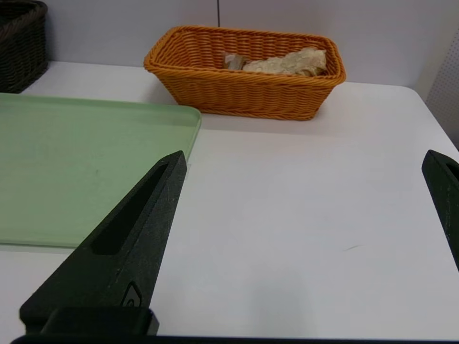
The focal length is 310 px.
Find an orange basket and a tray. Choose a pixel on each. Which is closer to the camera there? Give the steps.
Orange basket: at (245, 91), depth ≈ 45.1 cm
Tray: at (54, 157), depth ≈ 40.0 cm
Comparison: 40.0 < 45.1
Closer to the camera: tray
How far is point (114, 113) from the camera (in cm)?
48.7
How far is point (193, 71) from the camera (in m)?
0.417
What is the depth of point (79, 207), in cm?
34.5
